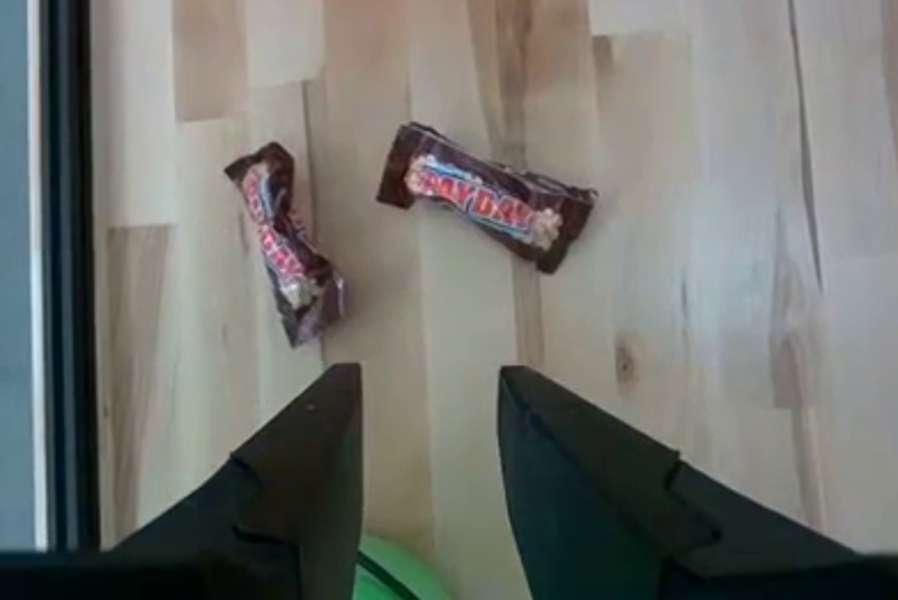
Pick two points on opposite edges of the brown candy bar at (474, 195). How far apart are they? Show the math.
Real size ~ 9.3 cm
Edges: (388, 161), (576, 235)
Size in the image = sqrt((576 - 388)**2 + (235 - 161)**2) = 202 px
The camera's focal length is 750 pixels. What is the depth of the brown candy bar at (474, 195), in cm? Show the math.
Distance = focal length * real size / size in the image = 750 * 9.3 / 202 = 34.5 cm
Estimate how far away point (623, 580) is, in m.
0.066
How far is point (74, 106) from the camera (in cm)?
40.7
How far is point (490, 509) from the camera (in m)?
0.349
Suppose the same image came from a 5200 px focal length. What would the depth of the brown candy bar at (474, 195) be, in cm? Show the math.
Distance = focal length * real size / size in the image = 5200 * 9.3 / 202 = 239.4 cm
